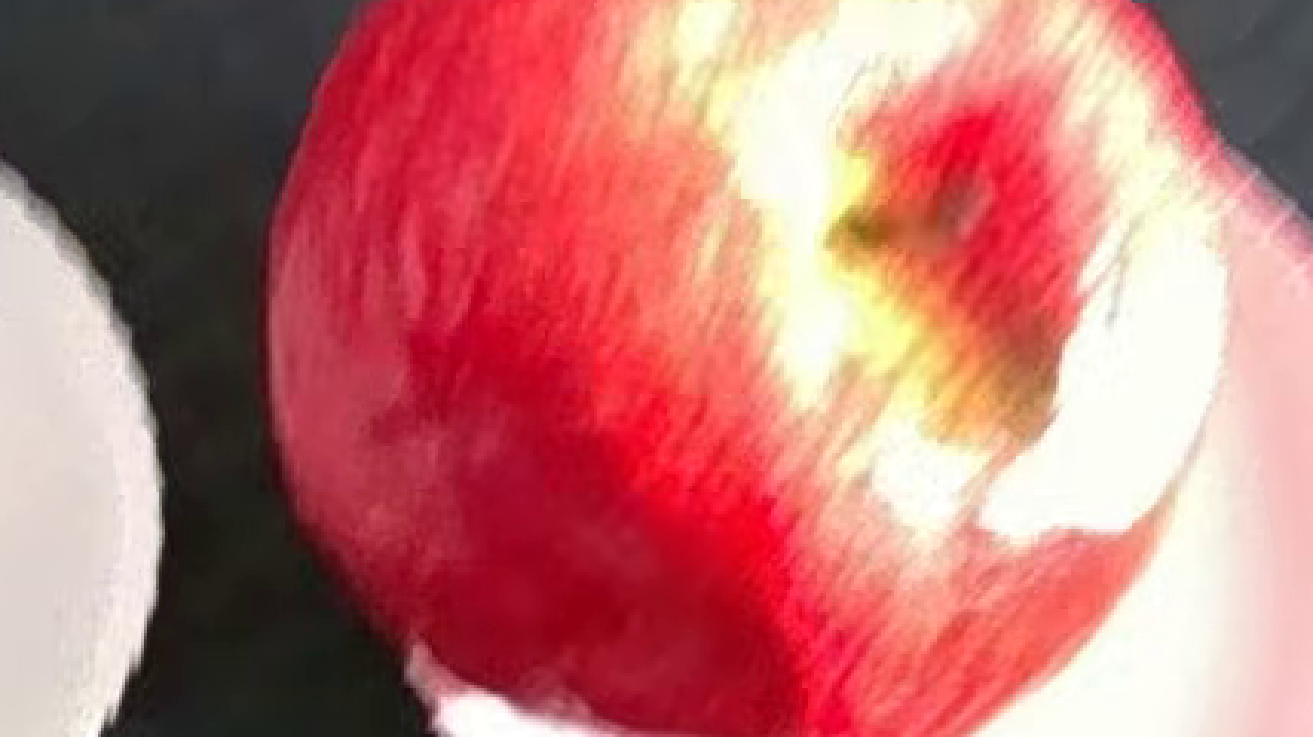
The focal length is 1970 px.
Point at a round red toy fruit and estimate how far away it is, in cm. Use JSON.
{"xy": [754, 258], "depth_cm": 13.5}
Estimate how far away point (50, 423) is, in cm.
20.3
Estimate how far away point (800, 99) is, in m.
0.140
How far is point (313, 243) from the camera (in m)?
0.154
